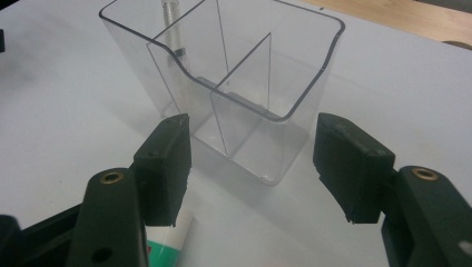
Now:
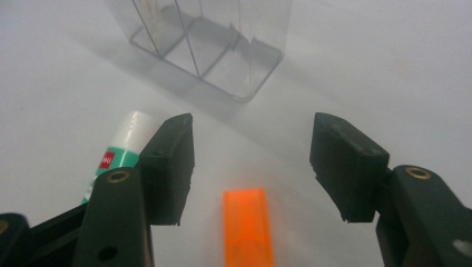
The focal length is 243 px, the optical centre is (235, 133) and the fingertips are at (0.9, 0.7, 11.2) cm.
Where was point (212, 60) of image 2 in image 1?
[240, 139]
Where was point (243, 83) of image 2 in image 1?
[271, 165]
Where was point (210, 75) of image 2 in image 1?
[239, 154]
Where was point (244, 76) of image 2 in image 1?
[272, 157]
